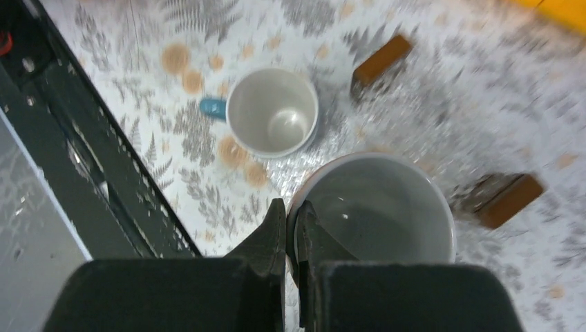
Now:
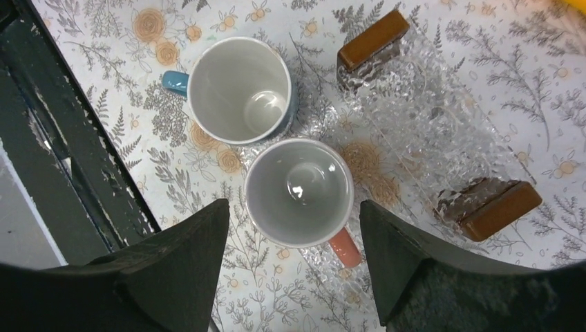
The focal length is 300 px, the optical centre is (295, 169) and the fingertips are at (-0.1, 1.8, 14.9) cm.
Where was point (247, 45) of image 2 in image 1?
[276, 73]
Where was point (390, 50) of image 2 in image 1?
[398, 68]
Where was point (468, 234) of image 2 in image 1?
[484, 222]
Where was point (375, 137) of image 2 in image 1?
[389, 145]
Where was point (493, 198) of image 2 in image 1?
[501, 190]
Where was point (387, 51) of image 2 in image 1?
[395, 68]
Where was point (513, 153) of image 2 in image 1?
[515, 150]
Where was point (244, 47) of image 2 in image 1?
[273, 74]
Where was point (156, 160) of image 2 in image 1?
[187, 180]
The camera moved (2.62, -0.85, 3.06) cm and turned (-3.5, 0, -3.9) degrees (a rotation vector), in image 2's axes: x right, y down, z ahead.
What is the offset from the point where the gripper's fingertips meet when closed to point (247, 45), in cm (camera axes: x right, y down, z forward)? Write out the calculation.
Same point in image 1: (276, 73)
Lens distortion: small
With the camera's turn undone = (276, 73) rotated by (3.5, 0, 3.9) degrees = (283, 51)
Shift in x = 283 - 247 = 36 px
Pixels from centre = 283 - 295 = -12 px
Depth = (focal length * move right - pixels from centre * move ahead) / shift = (300 * 2.62 - (-12) * 3.06) / 36 = (786 - (-36.72)) / 36 = 822.72 / 36 = 22.9 cm
Right of the camera = (x - centre x) * depth / focal length = (247 - 295) * 22.9 / 300 = -3.7 cm
Down from the camera = (y - centre y) * depth / focal length = (45 - 169) * 22.9 / 300 = -9.5 cm
From the fingertips = (right, down, depth) - fingertips = (-3.7, -9.5, 22.9) - (-0.1, 1.8, 14.9) = (-3.6, -11.3, 8.0) cm
Would closing now pinch that exact spot? no
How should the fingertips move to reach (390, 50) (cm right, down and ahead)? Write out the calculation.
Same point in image 1: (398, 68)
Lens distortion: small
With the camera's turn undone = (398, 68) rotated by (3.5, 0, 3.9) degrees = (408, 55)
Shift in x = 408 - 390 = 18 px
Pixels from centre = 408 - 295 = 113 px
Depth = (focal length * move right - pixels from centre * move ahead) / shift = (300 * 2.62 - 113 * 3.06) / 18 = (786 - 345.78) / 18 = 440.22 / 18 = 24.5 cm
Right of the camera = (x - centre x) * depth / focal length = (390 - 295) * 24.5 / 300 = 7.8 cm
Down from the camera = (y - centre y) * depth / focal length = (50 - 169) * 24.5 / 300 = -9.7 cm
From the fingertips = (right, down, depth) - fingertips = (7.8, -9.7, 24.5) - (-0.1, 1.8, 14.9) = (7.9, -11.5, 9.6) cm
Would closing now pinch that exact spot? no
